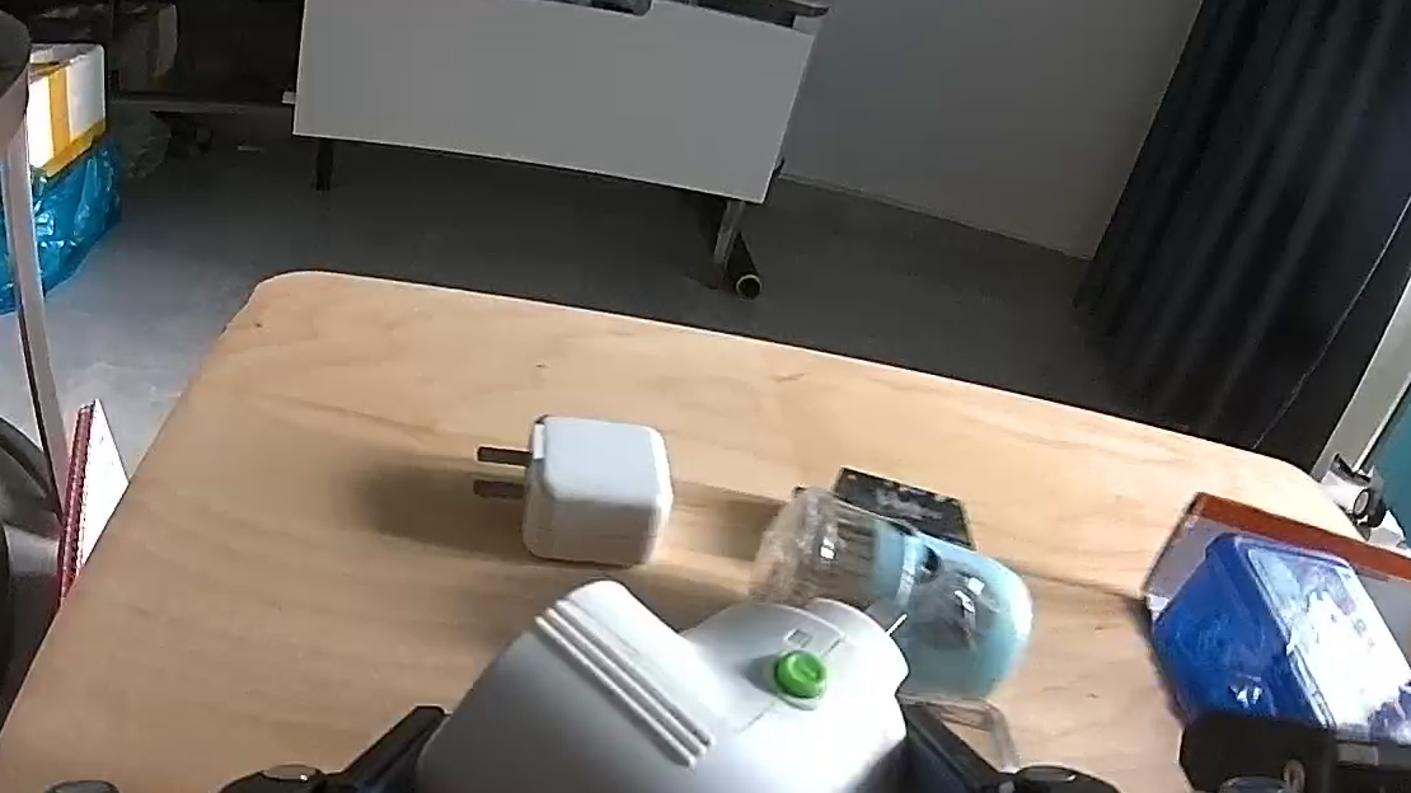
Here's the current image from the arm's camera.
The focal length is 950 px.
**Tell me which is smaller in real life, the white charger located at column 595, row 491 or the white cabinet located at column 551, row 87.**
the white charger

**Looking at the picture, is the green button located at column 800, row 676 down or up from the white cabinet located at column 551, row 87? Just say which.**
down

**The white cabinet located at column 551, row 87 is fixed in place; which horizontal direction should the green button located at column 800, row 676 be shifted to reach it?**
left

